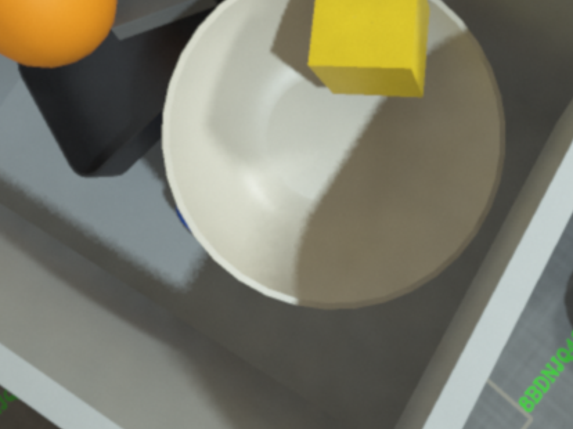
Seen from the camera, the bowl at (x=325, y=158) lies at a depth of 35.3 cm.
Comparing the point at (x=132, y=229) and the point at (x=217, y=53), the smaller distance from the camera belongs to the point at (x=217, y=53).
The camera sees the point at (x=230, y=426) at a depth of 29.1 cm.
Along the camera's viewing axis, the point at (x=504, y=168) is 42.7 cm out.
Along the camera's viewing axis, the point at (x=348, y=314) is 43.3 cm out.
